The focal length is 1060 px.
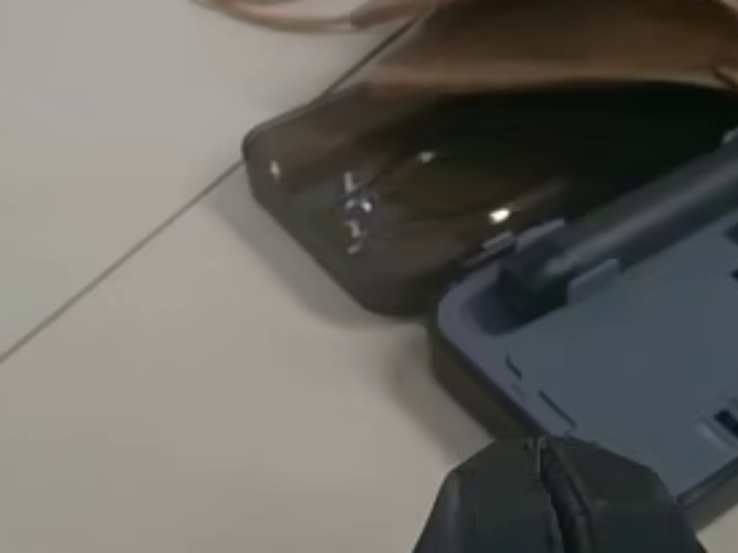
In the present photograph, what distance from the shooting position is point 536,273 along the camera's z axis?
240 mm

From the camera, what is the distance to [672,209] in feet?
0.835

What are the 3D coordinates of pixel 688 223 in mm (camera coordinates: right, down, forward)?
(78, -13, 257)

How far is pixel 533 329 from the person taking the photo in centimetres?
23.8

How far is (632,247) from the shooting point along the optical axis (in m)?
0.249

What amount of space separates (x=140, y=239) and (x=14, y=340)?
0.048 meters

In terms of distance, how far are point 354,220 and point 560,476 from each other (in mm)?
212

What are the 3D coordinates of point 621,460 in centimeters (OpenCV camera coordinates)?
(2.0, 1.4, 8.0)

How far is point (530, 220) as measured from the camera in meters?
0.273

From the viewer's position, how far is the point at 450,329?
242mm

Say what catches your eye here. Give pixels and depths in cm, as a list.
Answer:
- lid [437,188]: 28.9 cm

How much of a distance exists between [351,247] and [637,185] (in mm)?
78

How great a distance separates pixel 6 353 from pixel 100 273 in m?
0.035

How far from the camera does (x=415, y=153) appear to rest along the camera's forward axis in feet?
0.985

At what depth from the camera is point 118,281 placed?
29.9 cm
